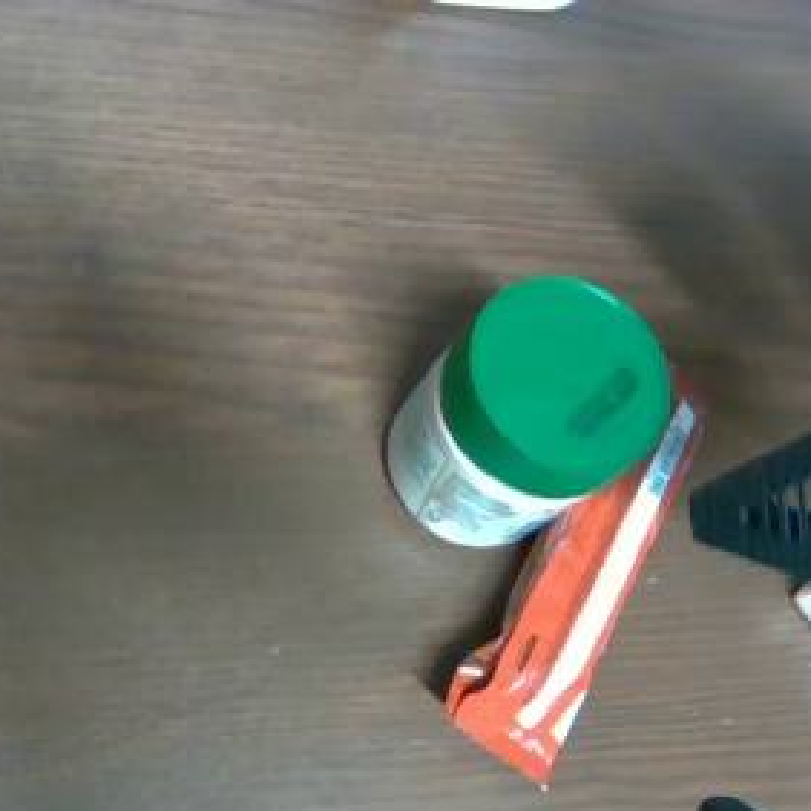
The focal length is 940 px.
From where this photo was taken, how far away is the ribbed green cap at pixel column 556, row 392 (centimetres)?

27.5 cm

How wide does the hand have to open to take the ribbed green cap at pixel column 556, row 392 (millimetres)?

63 mm

